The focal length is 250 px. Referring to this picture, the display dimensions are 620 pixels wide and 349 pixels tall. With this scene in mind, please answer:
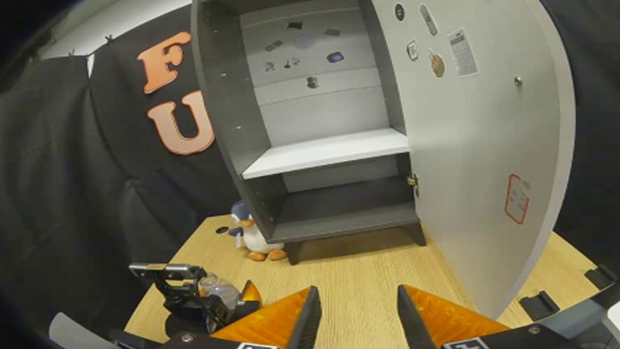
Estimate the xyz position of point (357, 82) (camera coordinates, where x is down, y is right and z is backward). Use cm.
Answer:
(-36.4, 15.0, -78.9)

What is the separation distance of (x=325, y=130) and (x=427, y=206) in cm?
48.7

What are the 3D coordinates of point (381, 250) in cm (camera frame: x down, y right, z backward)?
(22.7, 18.6, -60.8)

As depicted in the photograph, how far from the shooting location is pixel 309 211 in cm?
74.7

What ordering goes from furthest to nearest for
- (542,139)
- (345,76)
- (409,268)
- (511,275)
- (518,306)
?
1. (345,76)
2. (409,268)
3. (518,306)
4. (511,275)
5. (542,139)

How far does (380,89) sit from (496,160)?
0.681m

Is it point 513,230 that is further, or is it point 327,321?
point 327,321

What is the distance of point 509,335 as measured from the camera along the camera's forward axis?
47 millimetres

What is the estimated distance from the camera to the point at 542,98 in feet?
0.333

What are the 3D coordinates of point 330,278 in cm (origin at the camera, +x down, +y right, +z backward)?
(28.4, 4.2, -55.4)

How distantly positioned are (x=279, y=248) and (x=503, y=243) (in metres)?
0.609

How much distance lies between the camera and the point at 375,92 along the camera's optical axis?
79.5 centimetres

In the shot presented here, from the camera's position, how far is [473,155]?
0.244m

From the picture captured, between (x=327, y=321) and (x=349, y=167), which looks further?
(x=349, y=167)

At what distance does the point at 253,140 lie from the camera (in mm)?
695

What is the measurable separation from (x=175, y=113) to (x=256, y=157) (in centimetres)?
51.1

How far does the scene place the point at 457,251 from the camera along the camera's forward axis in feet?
1.123

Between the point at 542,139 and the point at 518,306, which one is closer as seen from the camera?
the point at 542,139

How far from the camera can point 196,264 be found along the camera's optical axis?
74.0 centimetres

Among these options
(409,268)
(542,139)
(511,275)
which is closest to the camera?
(542,139)

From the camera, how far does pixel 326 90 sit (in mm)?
805

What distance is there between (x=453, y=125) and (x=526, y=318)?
436 mm

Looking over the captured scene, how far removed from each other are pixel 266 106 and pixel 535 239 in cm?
83.7
